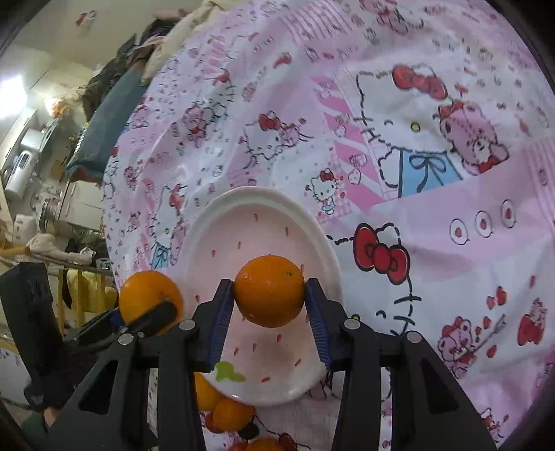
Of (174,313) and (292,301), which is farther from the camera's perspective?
(174,313)

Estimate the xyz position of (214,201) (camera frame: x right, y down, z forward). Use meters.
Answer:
(-0.057, -0.030, 0.216)

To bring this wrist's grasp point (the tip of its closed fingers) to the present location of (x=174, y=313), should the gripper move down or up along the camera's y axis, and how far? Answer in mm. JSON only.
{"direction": "down", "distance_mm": 30}

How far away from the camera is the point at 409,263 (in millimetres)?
115

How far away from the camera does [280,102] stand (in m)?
0.20

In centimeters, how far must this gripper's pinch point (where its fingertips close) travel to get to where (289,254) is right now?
5.3

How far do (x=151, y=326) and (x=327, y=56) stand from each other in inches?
12.53

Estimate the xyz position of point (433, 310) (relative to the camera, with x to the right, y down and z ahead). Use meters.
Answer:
(0.100, 0.048, 0.095)

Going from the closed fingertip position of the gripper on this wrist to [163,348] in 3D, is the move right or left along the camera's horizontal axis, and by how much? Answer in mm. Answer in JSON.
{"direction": "left", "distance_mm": 38}

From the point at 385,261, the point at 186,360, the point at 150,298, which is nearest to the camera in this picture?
the point at 186,360

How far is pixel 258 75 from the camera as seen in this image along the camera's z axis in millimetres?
236

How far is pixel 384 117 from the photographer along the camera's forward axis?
142mm

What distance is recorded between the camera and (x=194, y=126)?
29.1cm

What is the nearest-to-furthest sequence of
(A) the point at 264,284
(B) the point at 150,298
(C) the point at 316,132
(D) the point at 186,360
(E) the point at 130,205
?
1. (D) the point at 186,360
2. (A) the point at 264,284
3. (B) the point at 150,298
4. (C) the point at 316,132
5. (E) the point at 130,205

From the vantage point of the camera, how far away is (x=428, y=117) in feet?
0.37

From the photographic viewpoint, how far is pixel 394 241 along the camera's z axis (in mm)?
124

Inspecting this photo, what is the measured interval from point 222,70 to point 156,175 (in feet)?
0.69

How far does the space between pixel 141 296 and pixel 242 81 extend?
305mm

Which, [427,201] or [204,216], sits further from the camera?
[204,216]

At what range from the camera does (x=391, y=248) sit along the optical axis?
0.12 meters

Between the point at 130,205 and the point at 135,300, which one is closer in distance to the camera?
the point at 135,300

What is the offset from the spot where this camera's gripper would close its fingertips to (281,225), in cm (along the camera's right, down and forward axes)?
(1.0, -4.1, 5.3)

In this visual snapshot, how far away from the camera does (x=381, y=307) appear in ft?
0.39

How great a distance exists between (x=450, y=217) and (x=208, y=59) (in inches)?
17.99

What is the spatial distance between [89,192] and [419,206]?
2711 mm

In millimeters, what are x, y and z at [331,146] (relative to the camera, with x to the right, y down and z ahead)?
(55, -74, 172)

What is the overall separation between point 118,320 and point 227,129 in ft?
0.85
